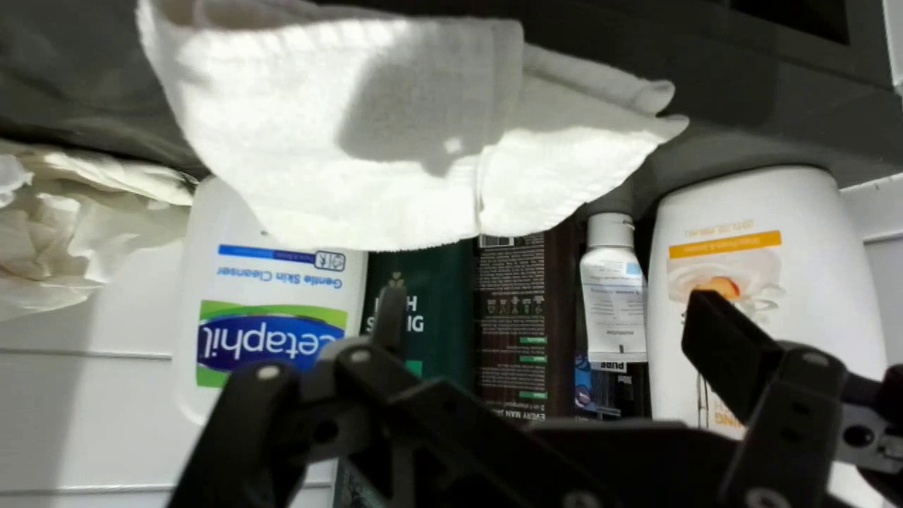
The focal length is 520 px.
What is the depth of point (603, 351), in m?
0.31
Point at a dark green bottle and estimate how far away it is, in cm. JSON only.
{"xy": [441, 310], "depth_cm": 29.4}
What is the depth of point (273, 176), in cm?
19.4
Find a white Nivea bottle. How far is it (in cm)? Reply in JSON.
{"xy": [818, 303], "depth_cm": 22.3}
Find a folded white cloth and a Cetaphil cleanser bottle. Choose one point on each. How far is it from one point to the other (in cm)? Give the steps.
Folded white cloth: at (303, 169), depth ≈ 19.0 cm
Cetaphil cleanser bottle: at (271, 331), depth ≈ 28.1 cm
Gap in the image plane ≈ 8.5 cm
Depth gap = 28.1 − 19.0 = 9.1 cm
Straight-line distance = √(gap in the image plane² + depth gap²) = √(8.5² + 9.1²) = 12.5 cm
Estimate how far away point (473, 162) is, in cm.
20.1
